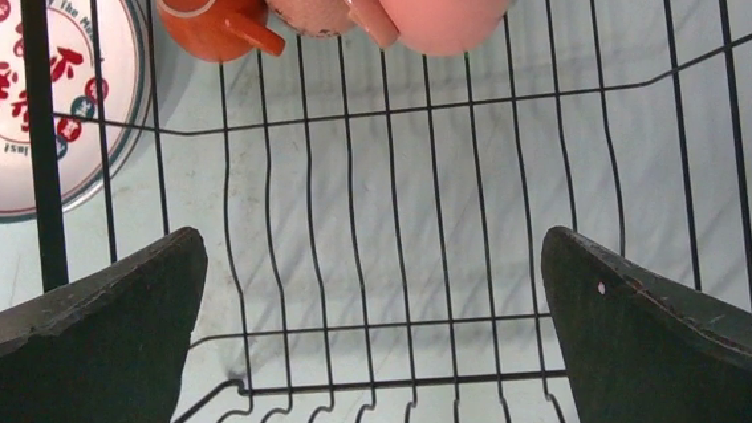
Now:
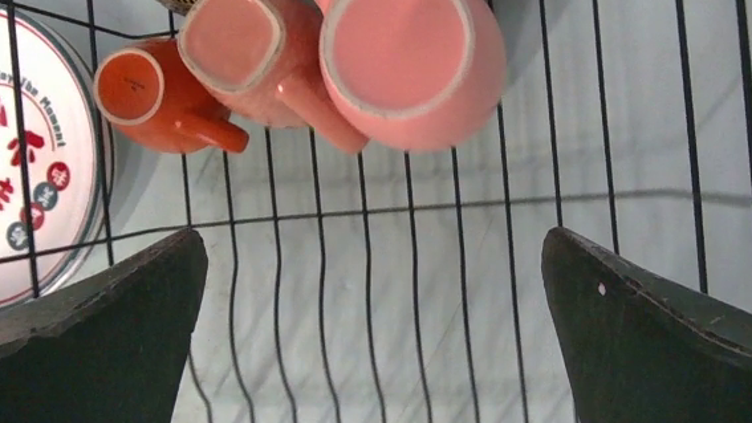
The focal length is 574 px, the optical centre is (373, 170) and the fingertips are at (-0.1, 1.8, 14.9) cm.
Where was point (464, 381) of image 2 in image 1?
[477, 267]
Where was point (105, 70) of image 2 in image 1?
out of view
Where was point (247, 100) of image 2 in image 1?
out of view
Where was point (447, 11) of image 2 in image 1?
out of view
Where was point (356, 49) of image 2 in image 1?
out of view
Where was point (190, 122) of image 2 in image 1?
[238, 22]
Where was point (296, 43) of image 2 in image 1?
out of view
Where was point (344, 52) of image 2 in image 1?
out of view
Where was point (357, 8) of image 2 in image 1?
out of view
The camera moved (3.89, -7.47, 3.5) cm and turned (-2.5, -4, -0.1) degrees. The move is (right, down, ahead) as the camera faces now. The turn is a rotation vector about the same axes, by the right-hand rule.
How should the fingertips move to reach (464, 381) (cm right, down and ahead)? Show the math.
Same point in image 1: (477, 267)
Lens distortion: small
Without the rotation = (477, 267) rotated by (2.5, 4, 0.1) degrees = (518, 243)
Parallax in y = 243 − 381 = -138 px
Pixels from centre = 243 − 170 = 73 px
Depth = (focal length × move down − pixels from centre × move ahead) ÷ parallax = (574 × (-7.47) − 73 × 3.5) ÷ (-138) = (-4287.78 − 255.5) ÷ (-138) = -4543.28 ÷ (-138) = 32.9 cm
Right of the camera = (x − centre x) × depth ÷ focal length = (464 − 373) × 32.9 ÷ 574 = 5.2 cm
Down from the camera = (y − centre y) × depth ÷ focal length = (381 − 170) × 32.9 ÷ 574 = 12.1 cm
From the fingertips = (right, down, depth) − fingertips = (5.2, 12.1, 32.9) − (-0.1, 1.8, 14.9) = (5.3, 10.3, 18.0) cm
Would closing now pinch that exact spot? no
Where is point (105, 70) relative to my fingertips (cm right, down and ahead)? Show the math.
Same point in image 1: out of view, so can't triangulate
Depth by eye ≈ 27.9 cm
Right of the camera ≈ -13.2 cm
Down from the camera ≈ -4.9 cm
From the fingertips = (right, down, depth) − fingertips = (-13.2, -4.9, 27.9) − (-0.1, 1.8, 14.9) = (-13.1, -6.7, 13.0) cm
Would closing now pinch that exact spot? no
